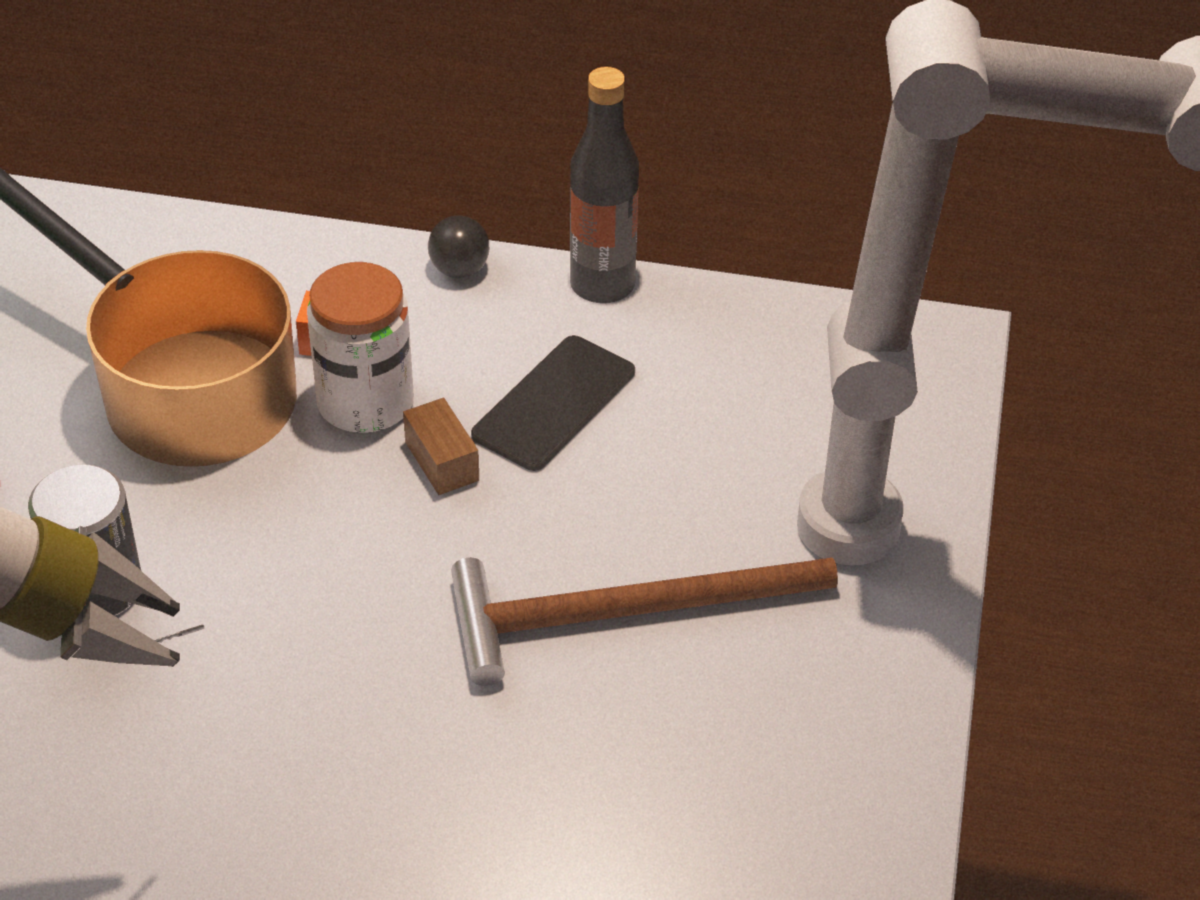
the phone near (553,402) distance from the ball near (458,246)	0.18m
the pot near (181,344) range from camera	2.03m
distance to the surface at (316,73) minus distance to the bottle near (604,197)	1.85m
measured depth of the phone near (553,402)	1.98m
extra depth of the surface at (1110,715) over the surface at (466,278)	0.84m
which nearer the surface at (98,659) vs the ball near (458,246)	the surface at (98,659)
